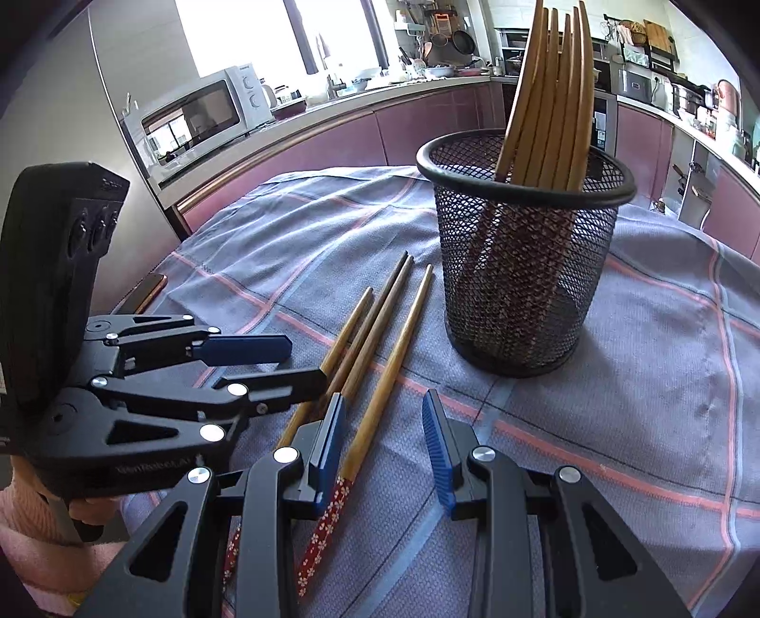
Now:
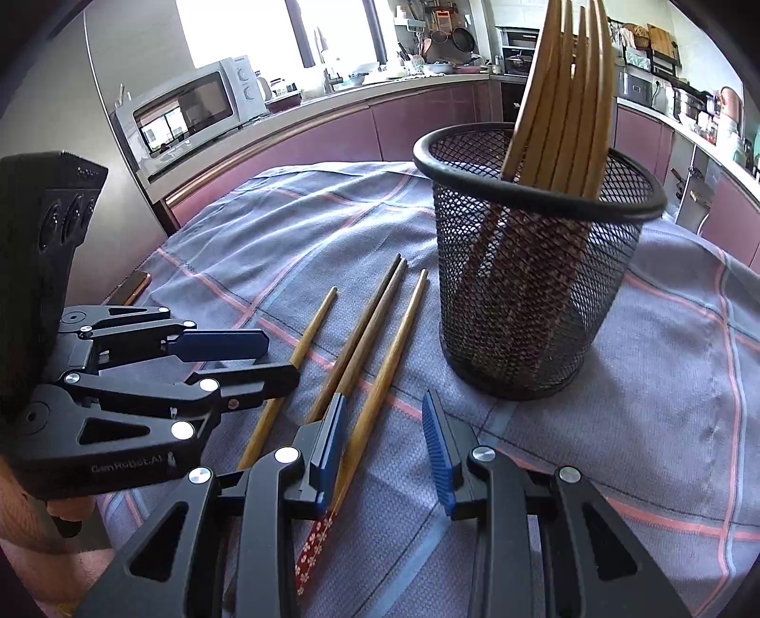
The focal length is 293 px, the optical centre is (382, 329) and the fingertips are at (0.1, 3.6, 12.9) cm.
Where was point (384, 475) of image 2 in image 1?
[396, 447]
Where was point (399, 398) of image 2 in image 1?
[409, 378]
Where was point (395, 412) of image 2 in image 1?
[405, 389]
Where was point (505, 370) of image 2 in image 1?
[503, 347]
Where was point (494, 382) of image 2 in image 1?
[494, 360]
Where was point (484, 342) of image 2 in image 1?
[483, 325]
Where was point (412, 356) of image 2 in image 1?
[420, 341]
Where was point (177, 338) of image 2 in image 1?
[202, 344]
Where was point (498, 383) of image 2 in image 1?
[499, 361]
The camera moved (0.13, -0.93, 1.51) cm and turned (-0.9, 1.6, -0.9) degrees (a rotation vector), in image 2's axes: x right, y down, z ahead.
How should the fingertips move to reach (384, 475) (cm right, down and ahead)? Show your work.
Same point in image 1: (396, 447)
Lens distortion: too large to triangulate
Estimated depth ≈ 11.1 cm
Right of the camera ≈ 0.1 cm
Down from the camera ≈ 6.1 cm
From the fingertips = (right, down, depth) - fingertips = (0.1, 6.1, 11.1) - (0.1, 3.6, 12.9) = (0.0, 2.5, -1.8) cm
Would the fingertips close on that exact spot? no
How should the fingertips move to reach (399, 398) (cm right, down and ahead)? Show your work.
Same point in image 1: (409, 378)
Lens distortion: small
Without the rotation = (409, 378) rotated by (0.9, -1.6, 0.9) degrees = (400, 374)
Parallax in y = 374 - 398 = -24 px
Pixels from centre = 374 - 329 = 45 px
Depth = (focal length · move down - pixels from centre · move ahead) / parallax = (293 · (-0.93) - 45 · 1.51) / (-24) = (-272.49 - 67.95) / (-24) = -340.44 / (-24) = 14.2 cm
Right of the camera = (x - centre x) · depth / focal length = (399 - 382) · 14.2 / 293 = 0.8 cm
Down from the camera = (y - centre y) · depth / focal length = (398 - 329) · 14.2 / 293 = 3.3 cm
From the fingertips = (right, down, depth) - fingertips = (0.8, 3.3, 14.2) - (0.1, 3.6, 12.9) = (0.7, -0.3, 1.3) cm
Would the fingertips close on that exact spot? maybe
